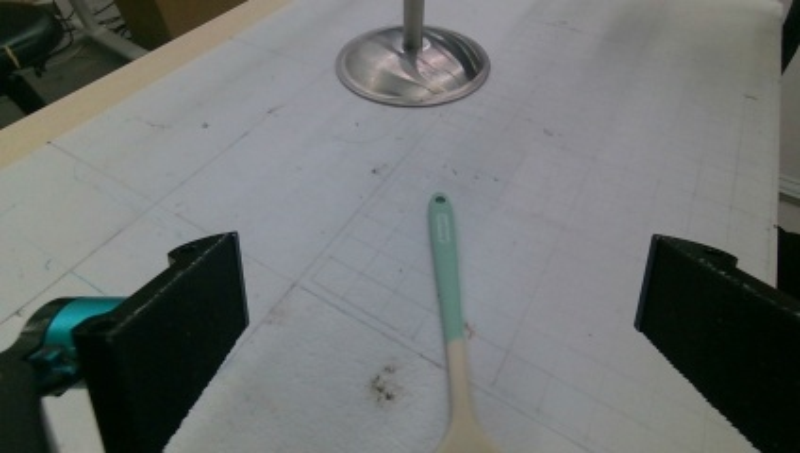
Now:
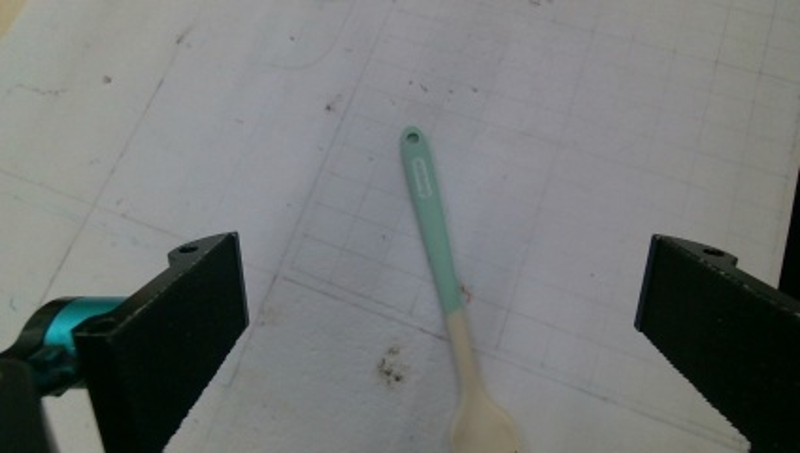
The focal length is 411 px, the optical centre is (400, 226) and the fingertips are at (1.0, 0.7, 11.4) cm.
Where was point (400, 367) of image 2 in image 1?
[394, 386]
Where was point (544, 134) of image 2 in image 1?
[551, 219]
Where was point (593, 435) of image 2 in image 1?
out of view
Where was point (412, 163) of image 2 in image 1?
[436, 217]
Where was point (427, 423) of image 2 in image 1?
[410, 449]
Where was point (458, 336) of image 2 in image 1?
[456, 364]
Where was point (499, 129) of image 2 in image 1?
[513, 208]
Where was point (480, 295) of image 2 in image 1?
[481, 334]
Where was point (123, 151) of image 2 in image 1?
[197, 172]
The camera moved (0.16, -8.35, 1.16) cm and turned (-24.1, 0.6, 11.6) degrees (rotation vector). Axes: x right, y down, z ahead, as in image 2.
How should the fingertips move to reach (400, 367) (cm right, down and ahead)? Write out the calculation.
Match in image 1: (394, 386)
Lens distortion: small
With the camera's turn undone = (394, 386) rotated by (24.1, -0.6, -11.6) degrees = (403, 205)
Parallax in y = 205 - 367 = -162 px
Pixels from centre = 205 - 226 = -21 px
Depth = (focal length * move down - pixels from centre * move ahead) / parallax = (411 * (-8.35) - (-21) * 1.16) / (-162) = (-3431.85 - (-24.36)) / (-162) = -3407.49 / (-162) = 21.0 cm
Right of the camera = (x - centre x) * depth / focal length = (400 - 400) * 21.0 / 411 = 0.0 cm
Down from the camera = (y - centre y) * depth / focal length = (367 - 226) * 21.0 / 411 = 7.2 cm
Offset = (right, down, depth) - fingertips = (0.0, 7.2, 21.0) - (1.0, 0.7, 11.4) = (-1.0, 6.5, 9.6) cm
Between the fingers? no
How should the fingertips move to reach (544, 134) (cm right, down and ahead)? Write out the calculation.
Match in image 1: (551, 219)
Lens distortion: small
With the camera's turn undone = (551, 219) rotated by (24.1, -0.6, -11.6) degrees = (540, 0)
Parallax in y = 0 - 134 = -134 px
Pixels from centre = 0 - 226 = -226 px
Depth = (focal length * move down - pixels from centre * move ahead) / parallax = (411 * (-8.35) - (-226) * 1.16) / (-134) = (-3431.85 - (-262.16)) / (-134) = -3169.69 / (-134) = 23.7 cm
Right of the camera = (x - centre x) * depth / focal length = (544 - 400) * 23.7 / 411 = 8.3 cm
Down from the camera = (y - centre y) * depth / focal length = (134 - 226) * 23.7 / 411 = -5.3 cm
Offset = (right, down, depth) - fingertips = (8.3, -5.3, 23.7) - (1.0, 0.7, 11.4) = (7.3, -6.0, 12.3) cm
Between the fingers? no
